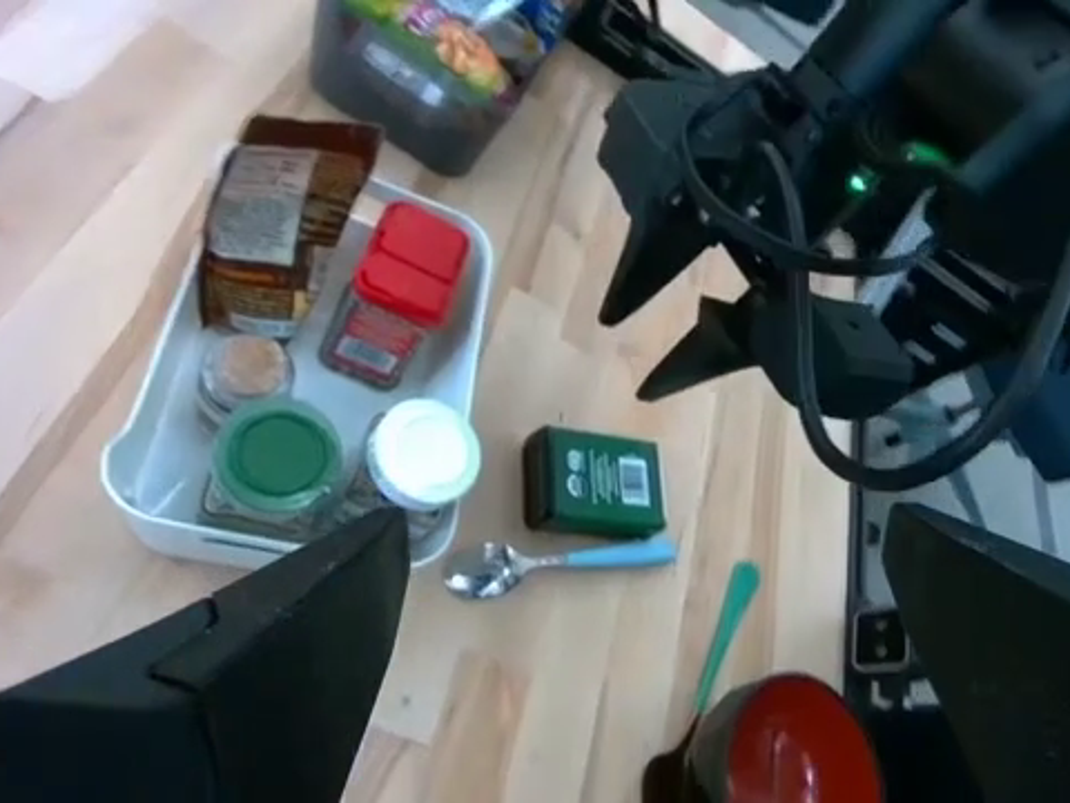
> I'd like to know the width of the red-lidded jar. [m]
About 0.046 m.
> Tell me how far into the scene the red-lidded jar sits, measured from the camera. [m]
About 0.341 m.
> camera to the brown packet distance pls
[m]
About 0.333 m.
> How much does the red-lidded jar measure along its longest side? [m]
About 0.097 m.
